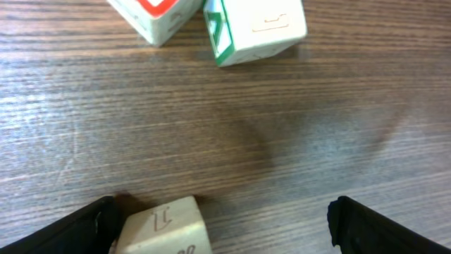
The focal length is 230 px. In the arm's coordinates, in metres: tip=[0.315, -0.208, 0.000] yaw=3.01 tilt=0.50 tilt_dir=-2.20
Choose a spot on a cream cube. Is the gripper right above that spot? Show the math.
Cream cube: at (157, 17)
Where the gripper would land: (216, 196)
Error right in the picture ~ -0.026 m
Error up in the picture ~ 0.068 m
Picture right, in the arm's axes = (cos(yaw), sin(yaw)) = (cos(3.01), sin(3.01)) = (-0.991, 0.131)
Picture up, in the arm's axes = (-sin(yaw), cos(yaw)) = (-0.131, -0.991)
Move = error right * picture right + error up * picture up = -0.026 * (-0.991, 0.131) + 0.068 * (-0.131, -0.991) = (0.017, -0.071) m
Goal = tip + move = (0.315, -0.208) + (0.017, -0.071) = (0.332, -0.279) m
Length of the move = sqrt(0.017**2 + (-0.071)**2) = 0.073 m
Lined up (within 0.02 m)? 0.073 >= 0.02, so no
